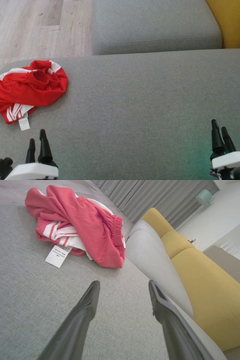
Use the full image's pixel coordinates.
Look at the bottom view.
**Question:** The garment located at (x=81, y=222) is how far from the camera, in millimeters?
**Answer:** Maybe 238mm.

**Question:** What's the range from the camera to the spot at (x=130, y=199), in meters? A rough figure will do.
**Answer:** The spot at (x=130, y=199) sits about 3.41m away.

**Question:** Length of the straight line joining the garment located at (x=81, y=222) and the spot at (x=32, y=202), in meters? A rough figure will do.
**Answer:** Close to 0.11m.

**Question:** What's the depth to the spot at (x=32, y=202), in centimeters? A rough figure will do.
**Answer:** Looks like 25cm.

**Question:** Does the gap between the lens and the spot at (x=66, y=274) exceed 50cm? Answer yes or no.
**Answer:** No.

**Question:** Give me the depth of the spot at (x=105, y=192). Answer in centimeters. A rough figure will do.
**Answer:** Maybe 341cm.

